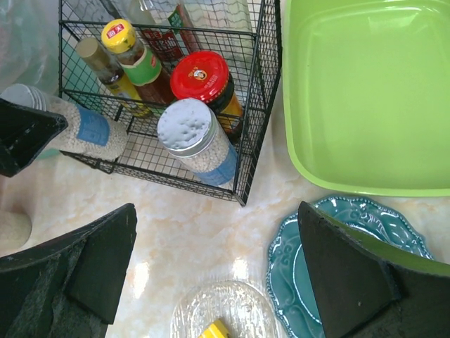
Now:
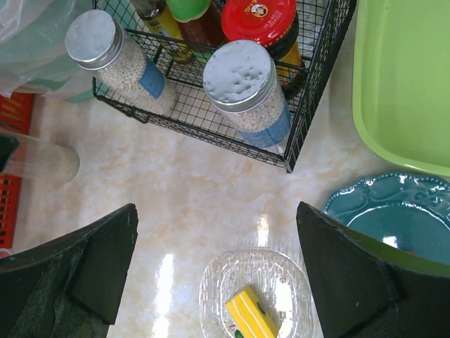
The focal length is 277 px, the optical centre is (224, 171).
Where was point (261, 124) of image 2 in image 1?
[210, 165]
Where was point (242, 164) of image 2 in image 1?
[203, 203]
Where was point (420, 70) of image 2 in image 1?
[339, 112]
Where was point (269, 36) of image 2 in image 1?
[210, 93]
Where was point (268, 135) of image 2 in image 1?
[220, 173]
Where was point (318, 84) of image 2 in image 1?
[260, 128]
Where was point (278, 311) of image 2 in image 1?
out of view
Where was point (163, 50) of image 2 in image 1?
[123, 108]
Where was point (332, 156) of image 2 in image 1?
[280, 188]
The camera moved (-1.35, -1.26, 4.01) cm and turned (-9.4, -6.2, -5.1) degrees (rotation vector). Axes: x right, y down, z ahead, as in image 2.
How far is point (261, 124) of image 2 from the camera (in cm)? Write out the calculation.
Same point in image 1: (210, 165)
Lens distortion: small
Without the rotation = (210, 165) rotated by (9.4, 6.2, 5.1) degrees = (243, 119)
Shift in x = 243 - 261 = -18 px
Pixels from centre = 243 - 224 = 19 px
Depth = (focal length × move right - pixels from centre × move ahead) / shift = (277 × (-1.35) - 19 × 4.01) / (-18) = (-373.95 - 76.19) / (-18) = -450.14 / (-18) = 25.0 cm
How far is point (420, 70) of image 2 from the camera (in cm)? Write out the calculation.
Same point in image 1: (339, 112)
Lens distortion: small
Without the rotation = (339, 112) rotated by (9.4, 6.2, 5.1) degrees = (390, 71)
Shift in x = 390 - 420 = -30 px
Pixels from centre = 390 - 224 = 166 px
Depth = (focal length × move right - pixels from centre × move ahead) / shift = (277 × (-1.35) - 166 × 4.01) / (-30) = (-373.95 - 665.66) / (-30) = -1039.61 / (-30) = 34.7 cm
